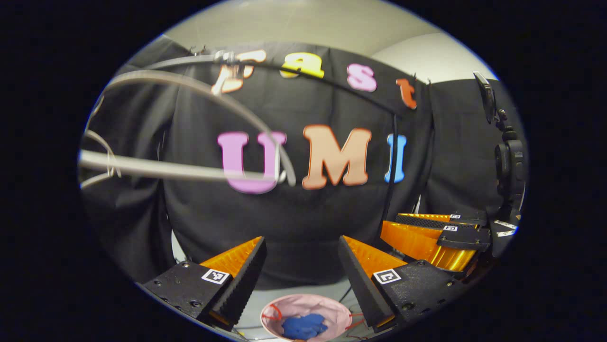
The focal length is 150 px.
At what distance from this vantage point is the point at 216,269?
74 millimetres

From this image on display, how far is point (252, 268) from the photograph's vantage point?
3.83 inches

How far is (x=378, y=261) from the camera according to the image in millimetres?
90

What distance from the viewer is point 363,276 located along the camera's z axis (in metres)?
0.072

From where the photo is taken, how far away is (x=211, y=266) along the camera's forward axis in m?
0.075

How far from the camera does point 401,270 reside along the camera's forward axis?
62 mm

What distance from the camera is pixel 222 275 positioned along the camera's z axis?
6.2 cm
